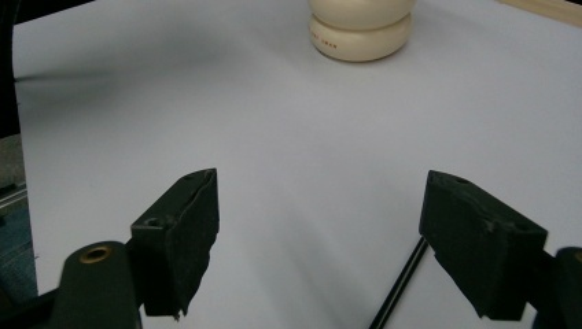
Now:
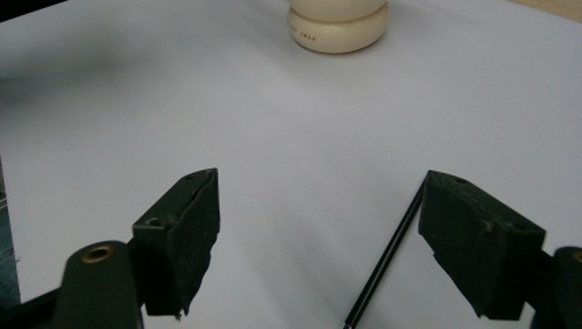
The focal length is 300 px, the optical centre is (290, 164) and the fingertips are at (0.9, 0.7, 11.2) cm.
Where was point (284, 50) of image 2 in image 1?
[303, 56]
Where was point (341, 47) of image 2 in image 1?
[361, 55]
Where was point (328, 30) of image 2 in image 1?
[350, 38]
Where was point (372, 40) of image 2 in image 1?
[393, 50]
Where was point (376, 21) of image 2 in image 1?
[398, 31]
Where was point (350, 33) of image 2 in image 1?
[371, 42]
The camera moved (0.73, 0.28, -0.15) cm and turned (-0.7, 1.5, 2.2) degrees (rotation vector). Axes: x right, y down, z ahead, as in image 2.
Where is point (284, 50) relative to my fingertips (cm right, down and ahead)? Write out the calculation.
Match in image 1: (303, 56)
Lens distortion: small
Without the rotation = (303, 56) rotated by (0.7, -1.5, -2.2) degrees = (291, 52)
Disparity in x = 291 − 284 = 7 px, too small to triangulate
Estimated depth ≈ 31.0 cm
Right of the camera = (x − centre x) × depth ÷ focal length = (284 − 290) × 31.0 ÷ 300 = -0.6 cm
Down from the camera = (y − centre y) × depth ÷ focal length = (50 − 164) × 31.0 ÷ 300 = -11.8 cm
From the fingertips = (right, down, depth) − fingertips = (-0.6, -11.8, 31.0) − (0.9, 0.7, 11.2) = (-1.5, -12.5, 19.8) cm
Between the fingers? no
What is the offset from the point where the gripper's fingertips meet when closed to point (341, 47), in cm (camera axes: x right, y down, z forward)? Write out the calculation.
Match in image 1: (361, 55)
Lens distortion: small
Without the rotation = (361, 55) rotated by (0.7, -1.5, -2.2) degrees = (349, 49)
Disparity in x = 349 − 341 = 8 px, too small to triangulate
Estimated depth ≈ 28.0 cm
Right of the camera = (x − centre x) × depth ÷ focal length = (341 − 290) × 28.0 ÷ 300 = 4.8 cm
Down from the camera = (y − centre y) × depth ÷ focal length = (47 − 164) × 28.0 ÷ 300 = -10.9 cm
From the fingertips = (right, down, depth) − fingertips = (4.8, -10.9, 28.0) − (0.9, 0.7, 11.2) = (3.9, -11.6, 16.8) cm
Between the fingers? no
